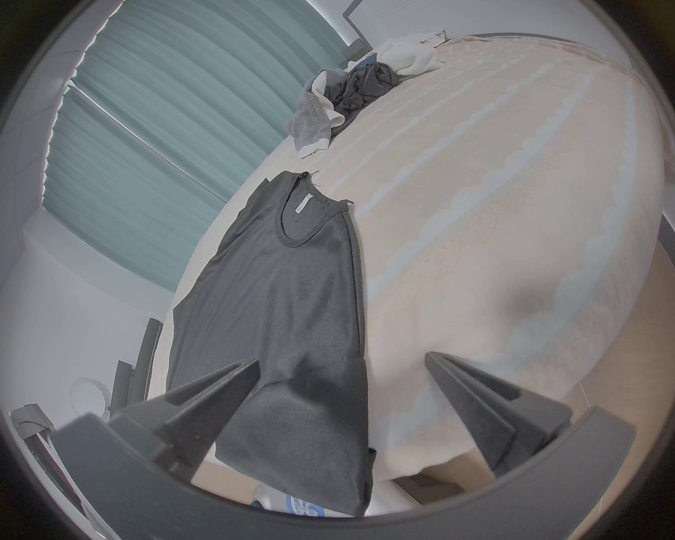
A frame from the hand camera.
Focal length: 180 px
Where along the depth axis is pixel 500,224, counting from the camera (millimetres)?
78 millimetres
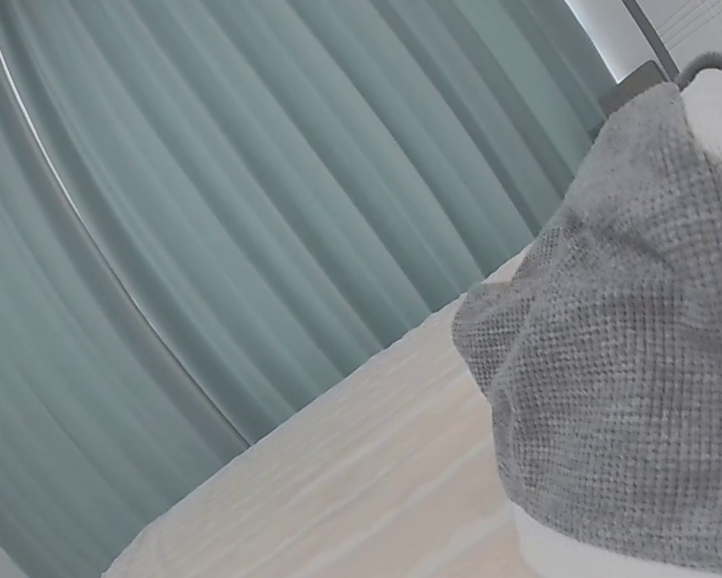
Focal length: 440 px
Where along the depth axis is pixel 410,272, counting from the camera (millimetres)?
1406 millimetres
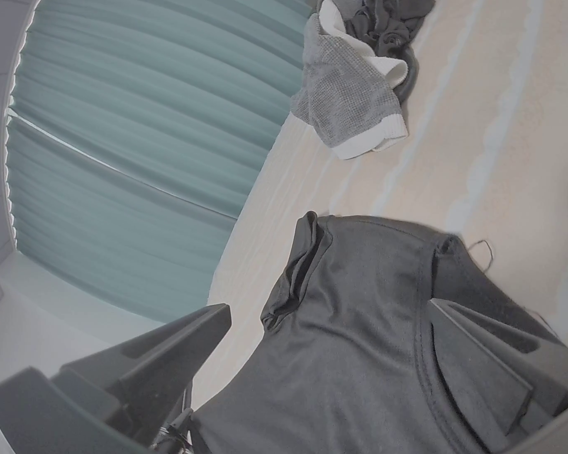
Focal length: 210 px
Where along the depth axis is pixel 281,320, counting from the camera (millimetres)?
263 millimetres
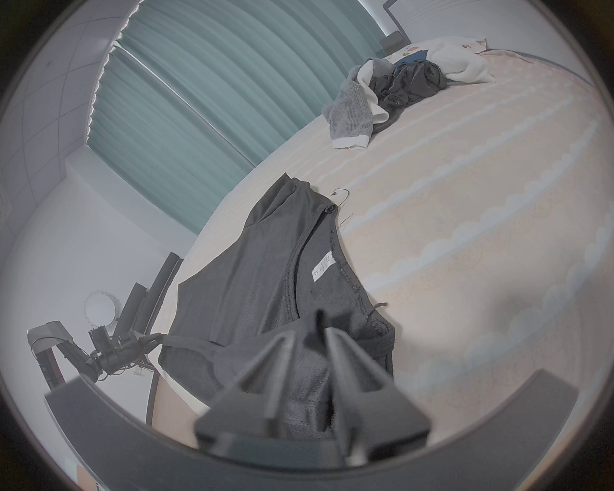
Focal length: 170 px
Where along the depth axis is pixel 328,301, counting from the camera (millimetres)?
142 millimetres
